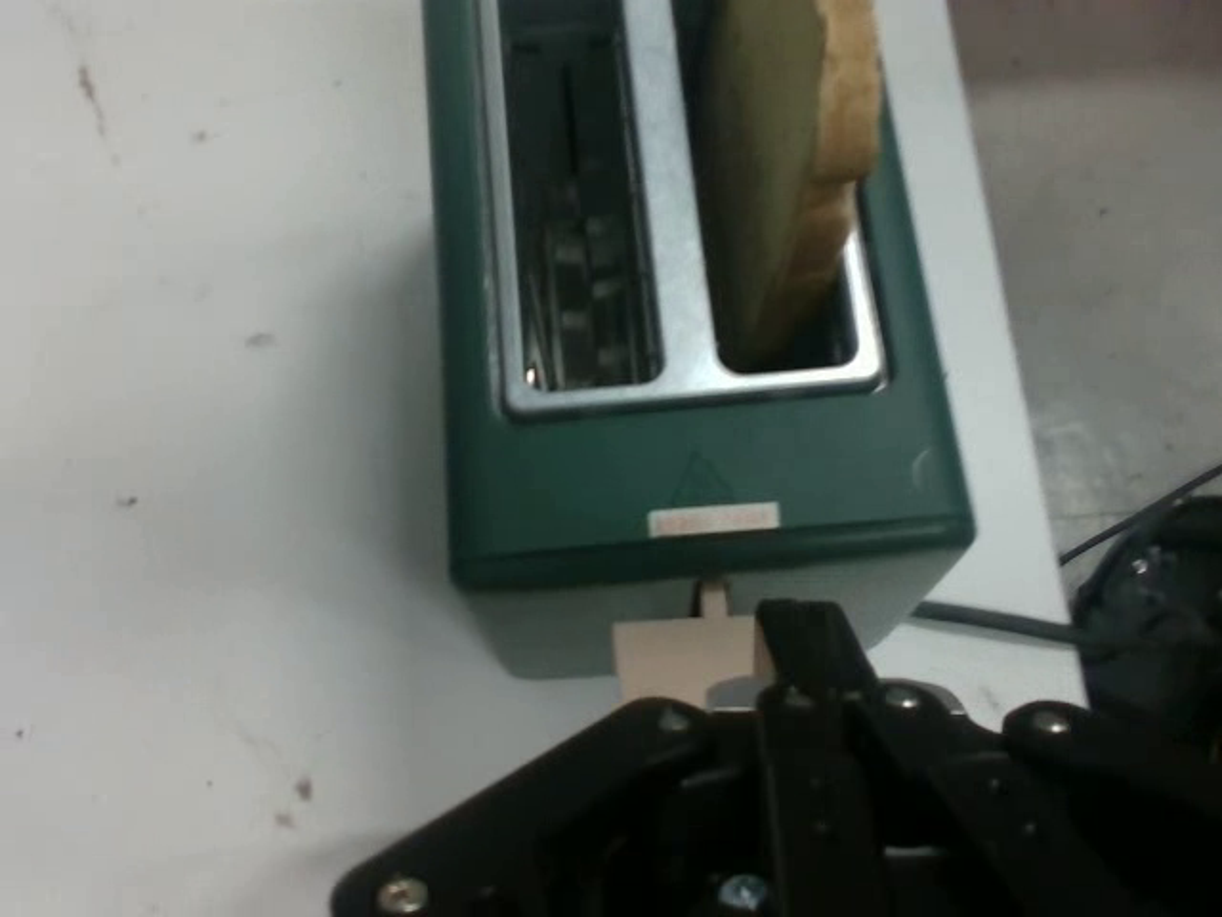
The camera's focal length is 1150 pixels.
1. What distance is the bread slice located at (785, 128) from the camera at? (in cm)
28.5
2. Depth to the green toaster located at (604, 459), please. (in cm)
27.9
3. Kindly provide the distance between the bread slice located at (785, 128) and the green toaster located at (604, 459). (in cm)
9.3
